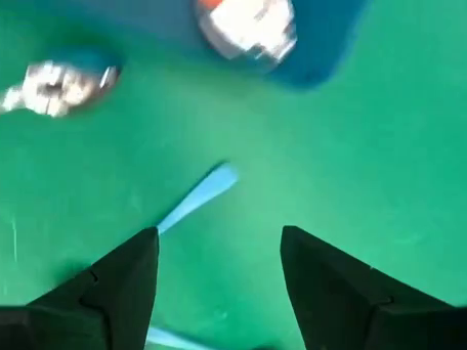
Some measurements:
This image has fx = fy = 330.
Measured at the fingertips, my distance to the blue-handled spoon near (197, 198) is 138mm.
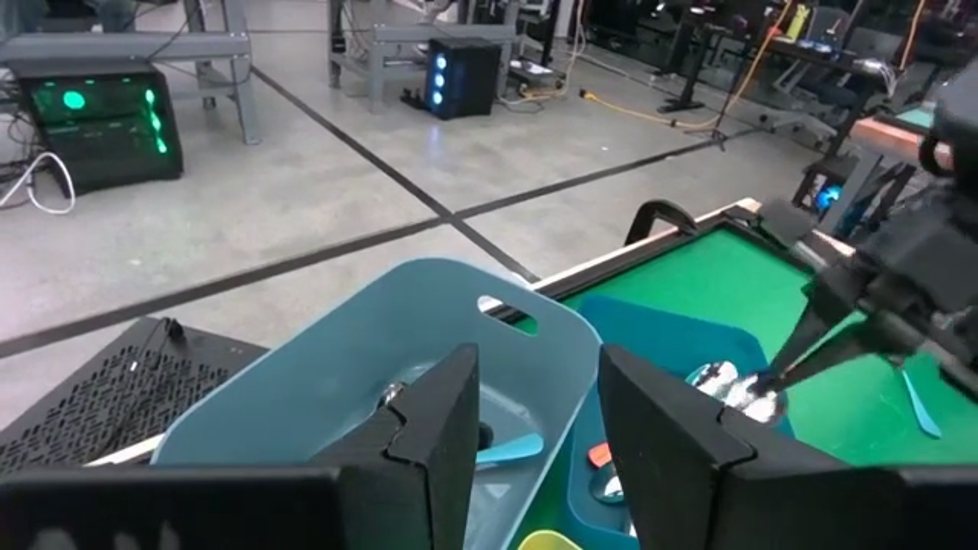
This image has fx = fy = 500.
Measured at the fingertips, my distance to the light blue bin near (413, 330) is 334mm.
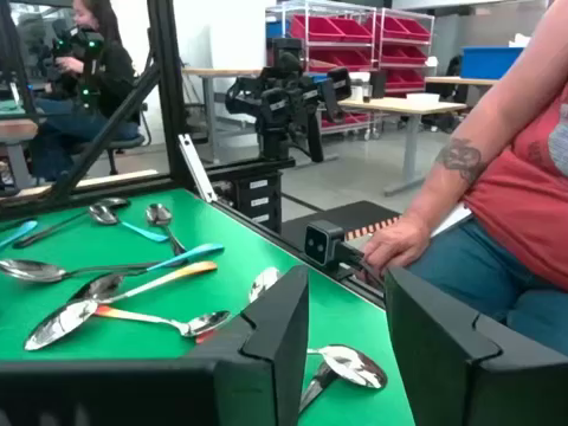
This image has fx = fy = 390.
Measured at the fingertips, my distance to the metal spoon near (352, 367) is 220mm.
